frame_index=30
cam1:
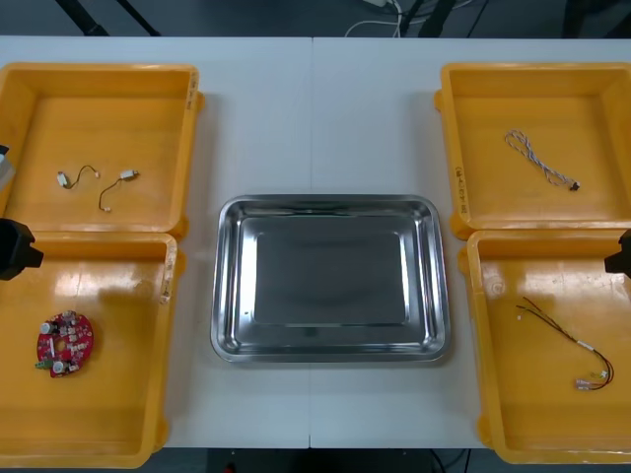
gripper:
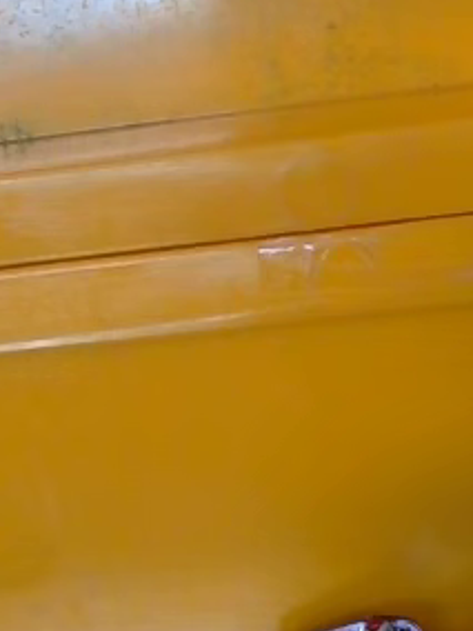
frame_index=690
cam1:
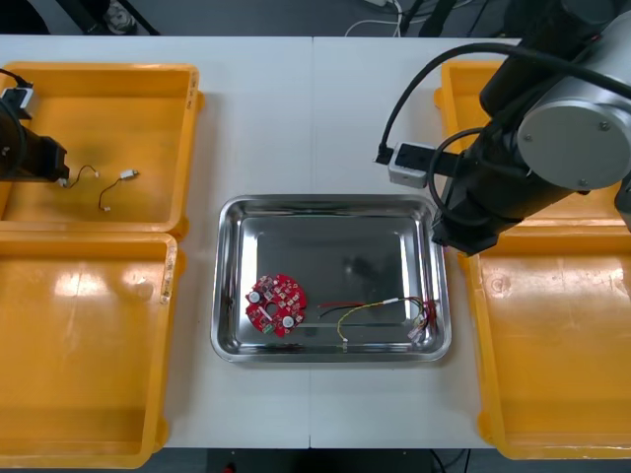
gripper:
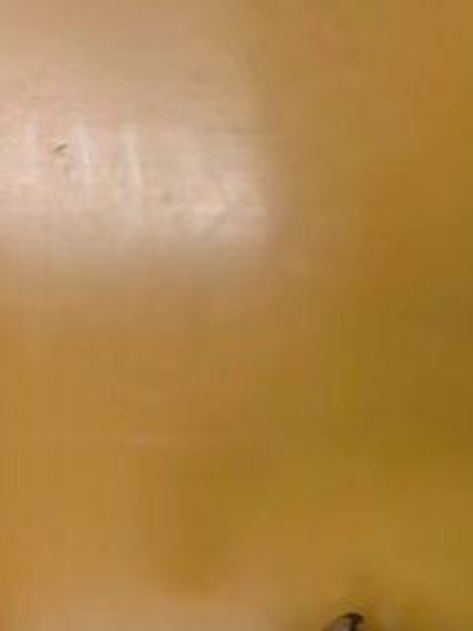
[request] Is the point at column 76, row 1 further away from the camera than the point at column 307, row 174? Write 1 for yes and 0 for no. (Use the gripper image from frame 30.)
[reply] 1
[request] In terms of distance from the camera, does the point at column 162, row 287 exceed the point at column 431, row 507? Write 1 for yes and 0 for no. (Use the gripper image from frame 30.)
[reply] 0
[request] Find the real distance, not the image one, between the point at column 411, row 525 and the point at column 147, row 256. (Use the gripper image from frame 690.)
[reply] 2.0 inches
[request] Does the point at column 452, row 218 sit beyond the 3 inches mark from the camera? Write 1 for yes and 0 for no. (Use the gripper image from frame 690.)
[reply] 1
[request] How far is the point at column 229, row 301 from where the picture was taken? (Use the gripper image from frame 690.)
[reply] 4.6 inches
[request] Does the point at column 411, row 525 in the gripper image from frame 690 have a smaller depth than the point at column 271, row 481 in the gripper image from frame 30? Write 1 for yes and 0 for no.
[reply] 1
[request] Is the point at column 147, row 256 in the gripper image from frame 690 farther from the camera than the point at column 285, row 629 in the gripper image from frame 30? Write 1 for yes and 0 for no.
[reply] 0
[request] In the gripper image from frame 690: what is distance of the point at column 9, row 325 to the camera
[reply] 4.8 inches
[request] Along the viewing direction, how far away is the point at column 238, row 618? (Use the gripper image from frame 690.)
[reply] 4.9 inches
